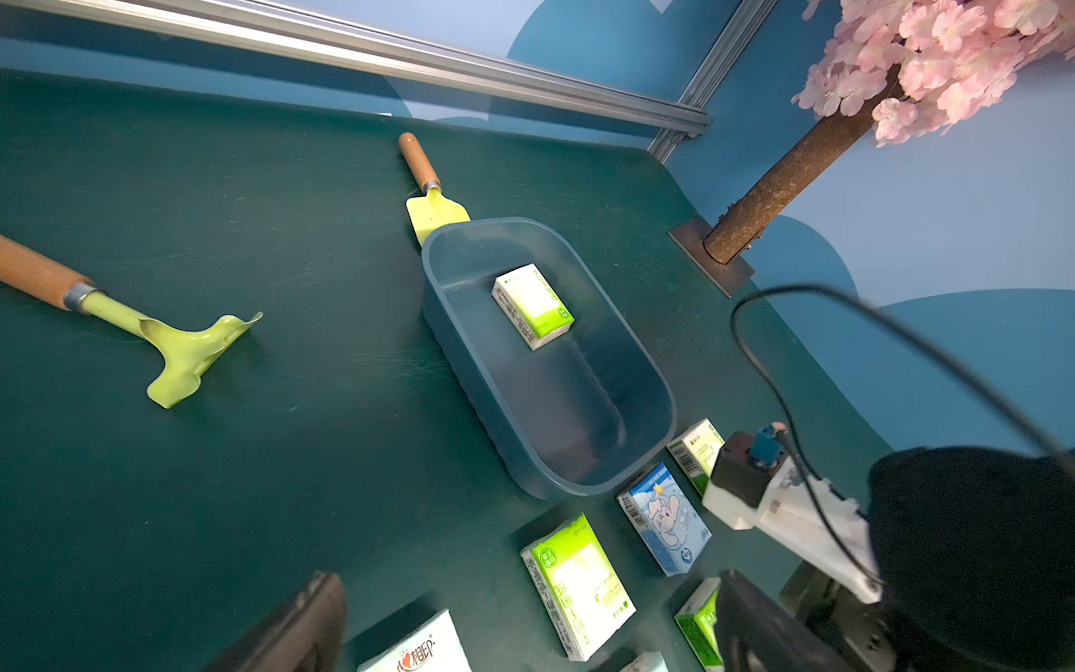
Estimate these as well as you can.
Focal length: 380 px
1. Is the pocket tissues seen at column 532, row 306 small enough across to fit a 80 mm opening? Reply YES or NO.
YES
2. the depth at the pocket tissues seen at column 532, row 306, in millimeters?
357 mm
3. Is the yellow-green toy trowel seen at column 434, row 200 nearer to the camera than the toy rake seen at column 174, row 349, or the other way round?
the toy rake
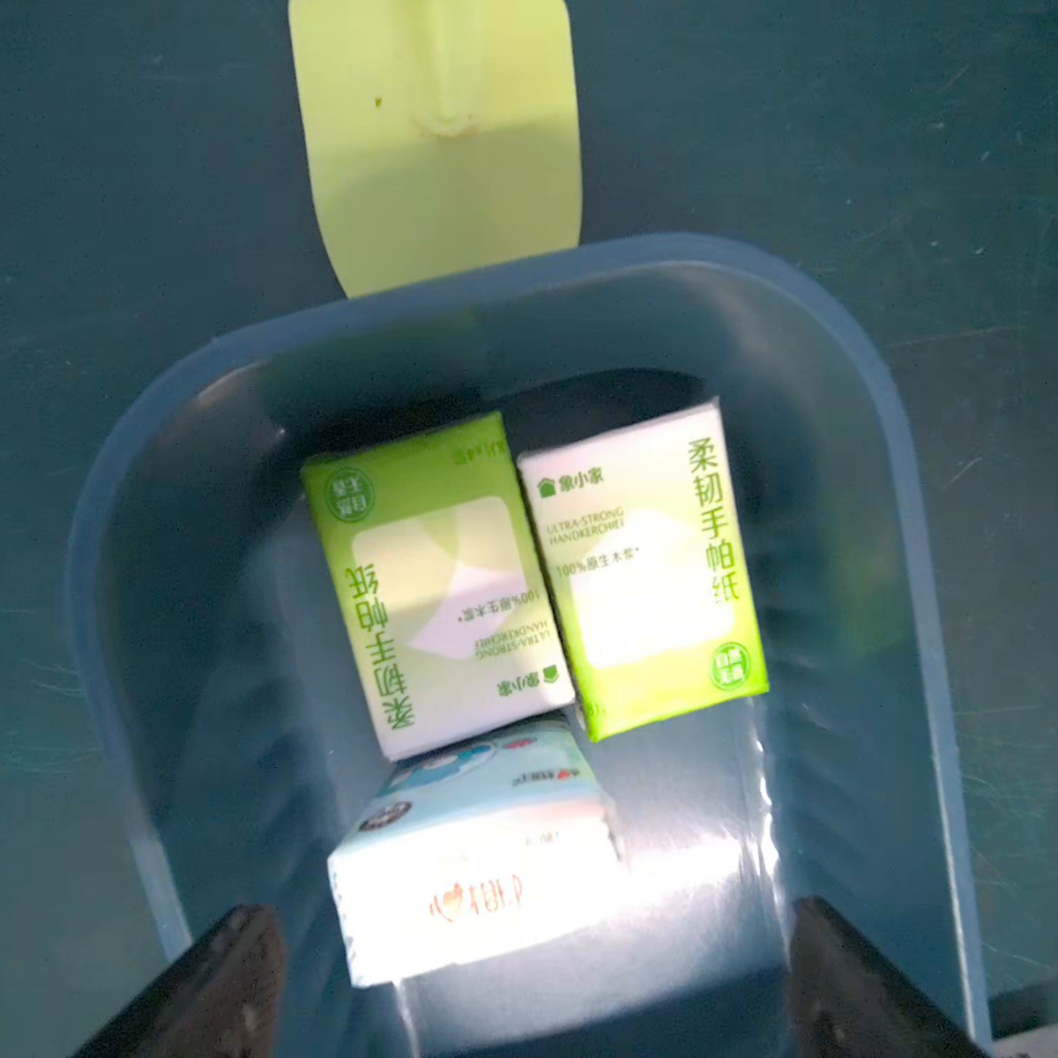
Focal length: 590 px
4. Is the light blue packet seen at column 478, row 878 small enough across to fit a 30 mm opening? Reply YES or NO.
NO
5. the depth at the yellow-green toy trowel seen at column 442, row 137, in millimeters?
151 mm
